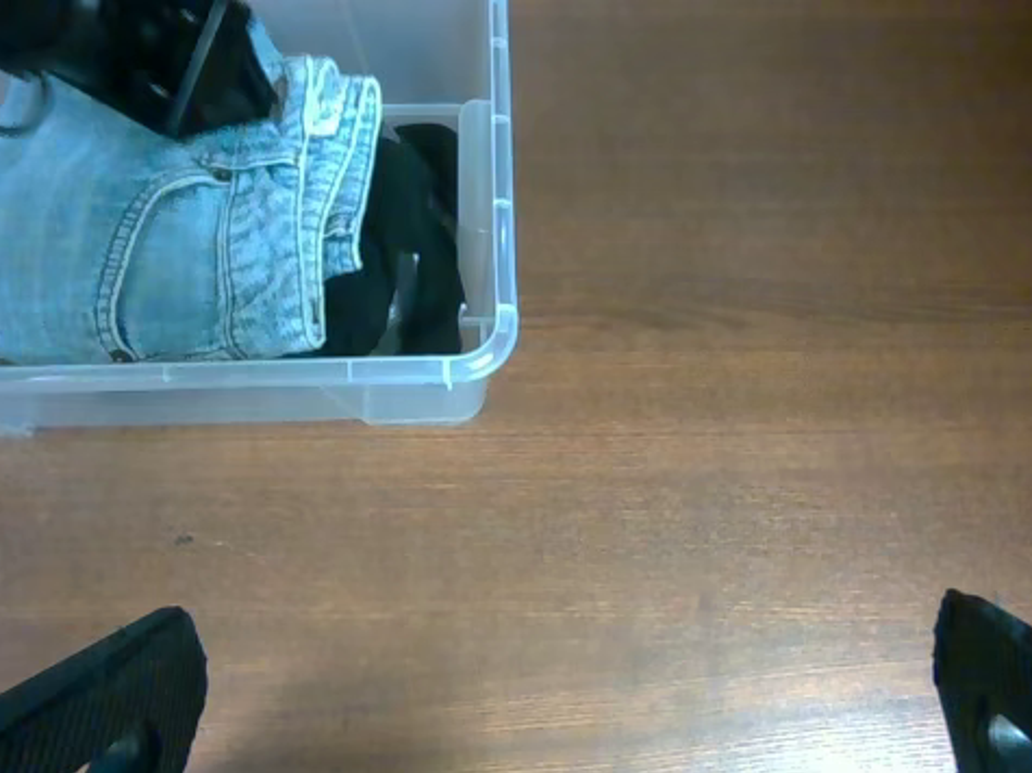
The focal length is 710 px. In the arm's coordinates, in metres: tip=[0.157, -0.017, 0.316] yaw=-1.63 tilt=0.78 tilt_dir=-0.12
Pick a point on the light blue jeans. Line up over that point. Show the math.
Light blue jeans: pixel (155, 250)
Going straight down, the gripper lands at: (505, 646)
Error right in the picture ≈ -0.180 m
Error up in the picture ≈ 0.184 m
Picture right, in the arm's axes = (cos(yaw), sin(yaw)) = (cos(-1.63), sin(-1.63)) = (-0.059, -0.998)
Picture up, in the arm's axes = (-sin(yaw), cos(yaw)) = (0.998, -0.059)
Move = error right × picture right + error up × picture up = -0.180 × (-0.059, -0.998) + 0.184 × (0.998, -0.059) = (0.194, 0.169) m
Goal = tip + move = (0.157, -0.017) + (0.194, 0.169) = (0.351, 0.152) m
Length of the move = √(0.194² + 0.169²) = 0.257 m
Lined up already (within 0.02 m)? 0.257 ≥ 0.02, so no
